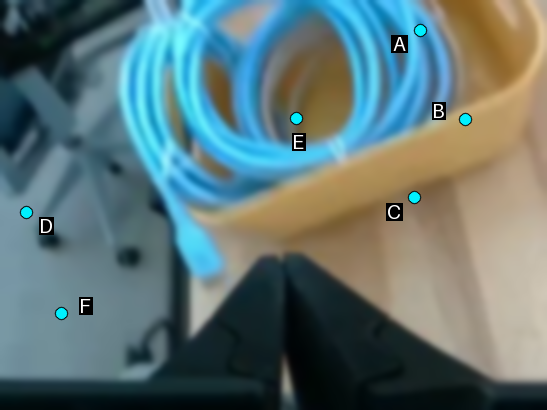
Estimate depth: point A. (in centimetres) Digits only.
28.2
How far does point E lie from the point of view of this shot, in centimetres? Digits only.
36.3
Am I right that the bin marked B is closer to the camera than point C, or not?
Yes
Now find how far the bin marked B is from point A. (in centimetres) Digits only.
6.5
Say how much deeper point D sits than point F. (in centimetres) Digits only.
27.1
